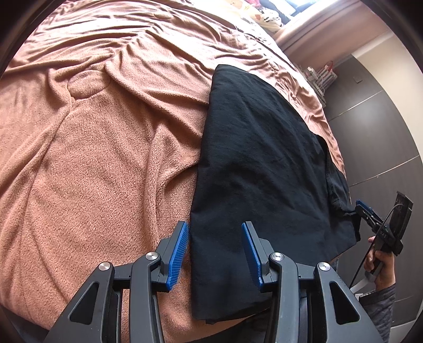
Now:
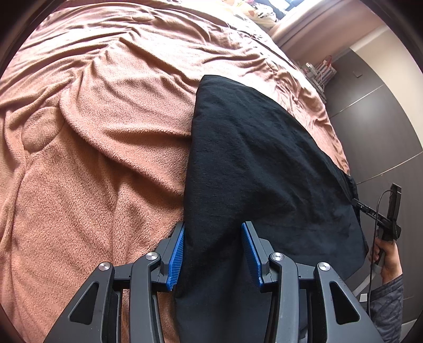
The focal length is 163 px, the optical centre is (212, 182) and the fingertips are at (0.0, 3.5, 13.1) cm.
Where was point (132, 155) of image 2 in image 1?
[168, 107]
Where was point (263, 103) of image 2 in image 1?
[262, 86]
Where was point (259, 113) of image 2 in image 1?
[259, 91]
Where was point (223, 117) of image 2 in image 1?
[232, 91]
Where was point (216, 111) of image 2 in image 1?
[227, 87]
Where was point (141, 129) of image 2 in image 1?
[174, 93]
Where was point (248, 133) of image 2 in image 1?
[251, 103]
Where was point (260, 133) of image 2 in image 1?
[260, 104]
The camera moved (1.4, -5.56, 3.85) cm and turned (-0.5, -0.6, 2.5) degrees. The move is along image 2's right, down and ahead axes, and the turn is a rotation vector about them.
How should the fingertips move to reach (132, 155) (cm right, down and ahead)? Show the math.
Same point in image 1: (168, 107)
Lens distortion: too large to triangulate
Estimated depth ≈ 11.2 cm
Right of the camera ≈ -6.1 cm
Down from the camera ≈ -2.1 cm
From the fingertips = (right, down, depth) − fingertips = (-6.1, -2.1, 11.2) − (0.0, 3.5, 13.1) = (-6.1, -5.6, -1.9) cm
Between the fingers? no
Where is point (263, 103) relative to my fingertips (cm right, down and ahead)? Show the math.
Same point in image 1: (262, 86)
Lens distortion: too large to triangulate
Estimated depth ≈ 16.7 cm
Right of the camera ≈ 5.9 cm
Down from the camera ≈ -9.1 cm
From the fingertips = (right, down, depth) − fingertips = (5.9, -9.1, 16.7) − (0.0, 3.5, 13.1) = (5.9, -12.6, 3.6) cm
Between the fingers? no
